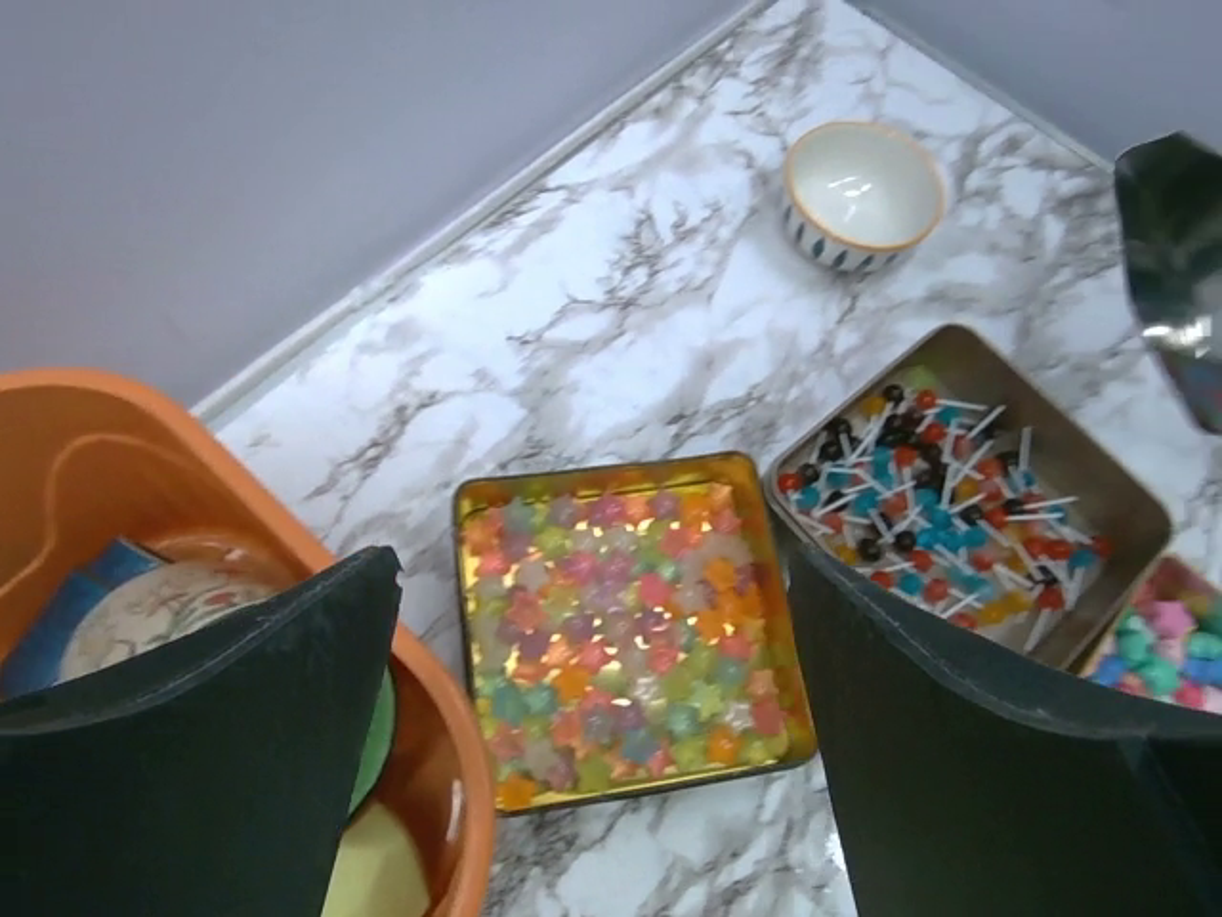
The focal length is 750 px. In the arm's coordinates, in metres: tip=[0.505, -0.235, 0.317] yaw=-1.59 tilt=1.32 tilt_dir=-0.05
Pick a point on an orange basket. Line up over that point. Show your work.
Orange basket: at (77, 440)
Spot straight below the gripper: (548, 723)
Gap right in the picture ≈ -0.205 m
Gap up in the picture ≈ 0.096 m
Picture right, in the arm's axes = (cos(yaw), sin(yaw)) = (cos(-1.59), sin(-1.59)) = (-0.019, -1.000)
Picture up, in the arm's axes = (-sin(yaw), cos(yaw)) = (1.000, -0.019)
Move = gap right * picture right + gap up * picture up = -0.205 * (-0.019, -1.000) + 0.096 * (1.000, -0.019) = (0.100, 0.203) m
New position = tip + move = (0.505, -0.235) + (0.100, 0.203) = (0.605, -0.032) m
Length of the move = sqrt(0.100^2 + 0.203^2) = 0.226 m
Lined up before moving (within 0.02 m)? 0.226 >= 0.02, so no
